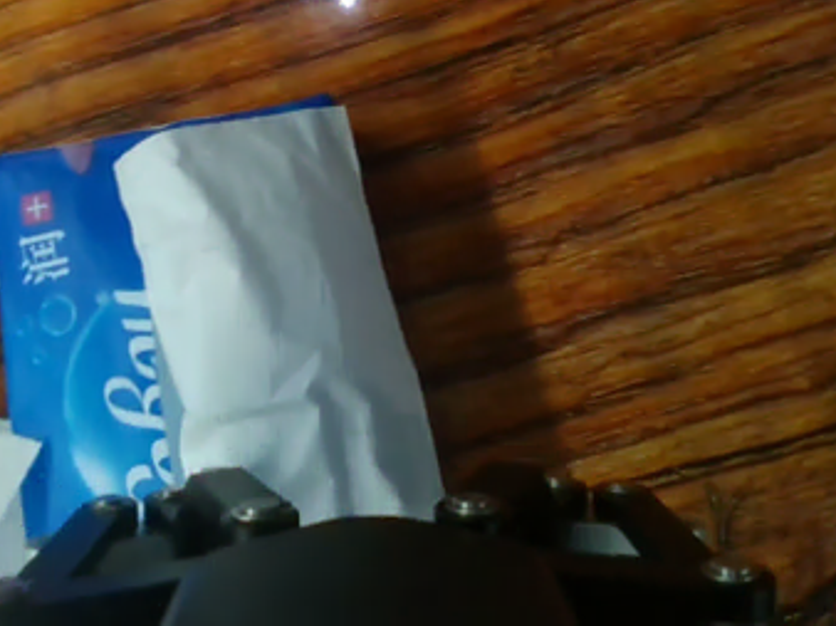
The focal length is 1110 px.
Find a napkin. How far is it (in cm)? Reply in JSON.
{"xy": [288, 374], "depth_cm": 25.7}
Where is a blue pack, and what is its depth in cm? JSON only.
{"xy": [72, 290], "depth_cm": 28.1}
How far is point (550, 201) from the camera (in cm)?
32.3
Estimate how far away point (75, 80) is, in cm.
34.2
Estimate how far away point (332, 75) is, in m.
0.34
